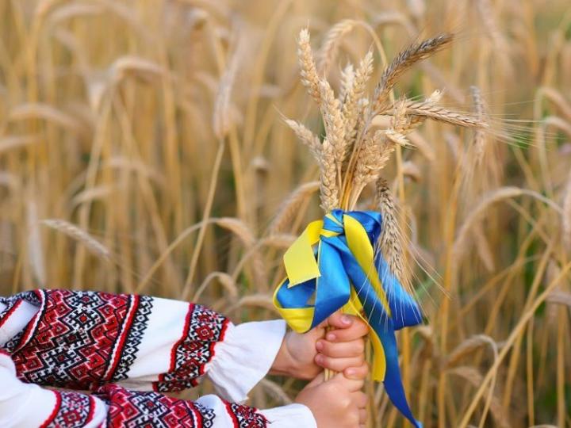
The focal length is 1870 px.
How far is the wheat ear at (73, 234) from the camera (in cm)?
174.3
